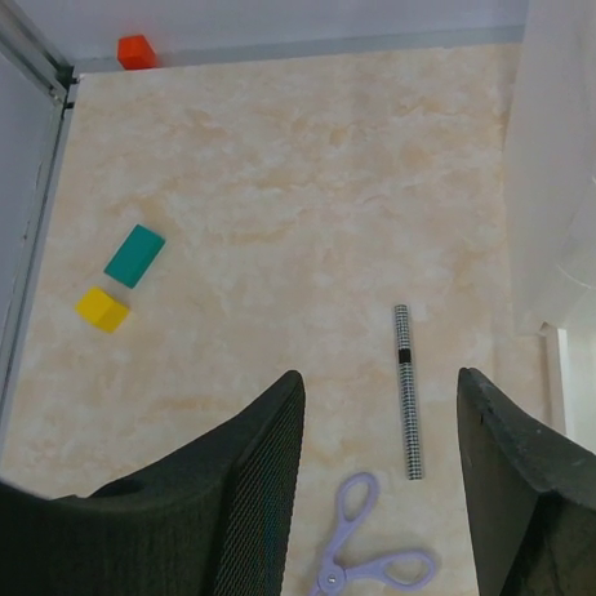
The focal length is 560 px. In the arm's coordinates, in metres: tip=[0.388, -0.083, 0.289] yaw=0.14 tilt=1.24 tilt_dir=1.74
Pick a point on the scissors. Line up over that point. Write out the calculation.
Scissors: at (336, 574)
Where the gripper would land: (416, 469)
Offset right in the picture: about -0.054 m
Offset up in the picture: about -0.068 m
Picture right, in the arm's axes = (cos(yaw), sin(yaw)) = (cos(0.14), sin(0.14)) = (0.990, 0.140)
Picture up, in the arm's axes = (-sin(yaw), cos(yaw)) = (-0.140, 0.990)
Move = offset right * picture right + offset up * picture up = -0.054 * (0.990, 0.140) + (-0.068) * (-0.140, 0.990) = (-0.044, -0.075) m
New position = tip + move = (0.388, -0.083) + (-0.044, -0.075) = (0.344, -0.158) m
Distance to move = sqrt((-0.044)^2 + (-0.075)^2) = 0.087 m
Lined up before moving (within 0.02 m)? 0.087 >= 0.02, so no
